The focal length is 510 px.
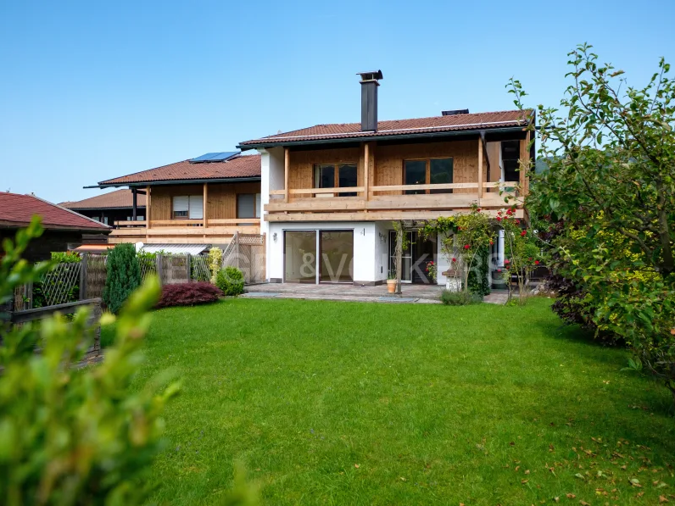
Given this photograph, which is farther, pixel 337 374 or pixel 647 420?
pixel 337 374

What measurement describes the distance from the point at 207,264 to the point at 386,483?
16.3m

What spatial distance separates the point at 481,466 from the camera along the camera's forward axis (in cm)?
448

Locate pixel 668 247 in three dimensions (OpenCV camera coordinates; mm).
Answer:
(2702, -48, 4121)

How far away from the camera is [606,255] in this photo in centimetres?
459

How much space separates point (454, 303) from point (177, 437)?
454 inches

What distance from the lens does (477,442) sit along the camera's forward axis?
197 inches

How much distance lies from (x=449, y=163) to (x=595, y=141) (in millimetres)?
18030

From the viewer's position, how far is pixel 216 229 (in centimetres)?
2490

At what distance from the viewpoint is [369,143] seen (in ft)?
73.2

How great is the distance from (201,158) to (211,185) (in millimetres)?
3842

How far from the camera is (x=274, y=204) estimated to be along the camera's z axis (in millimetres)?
22801

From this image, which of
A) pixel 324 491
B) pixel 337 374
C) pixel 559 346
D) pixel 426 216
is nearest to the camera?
pixel 324 491

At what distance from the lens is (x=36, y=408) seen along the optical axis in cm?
80

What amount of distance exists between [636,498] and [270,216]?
19.9 m

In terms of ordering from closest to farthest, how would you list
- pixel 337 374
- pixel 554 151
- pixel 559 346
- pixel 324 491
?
pixel 324 491
pixel 554 151
pixel 337 374
pixel 559 346

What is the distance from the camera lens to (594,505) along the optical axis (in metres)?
3.87

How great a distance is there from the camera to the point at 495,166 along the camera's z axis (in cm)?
2461

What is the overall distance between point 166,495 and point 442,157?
2012 cm

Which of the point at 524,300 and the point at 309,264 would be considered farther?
the point at 309,264

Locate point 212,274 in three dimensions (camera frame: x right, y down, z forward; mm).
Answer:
(-4795, 812, 19367)

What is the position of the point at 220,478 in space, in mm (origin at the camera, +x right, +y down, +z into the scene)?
(-975, 1871, 4193)
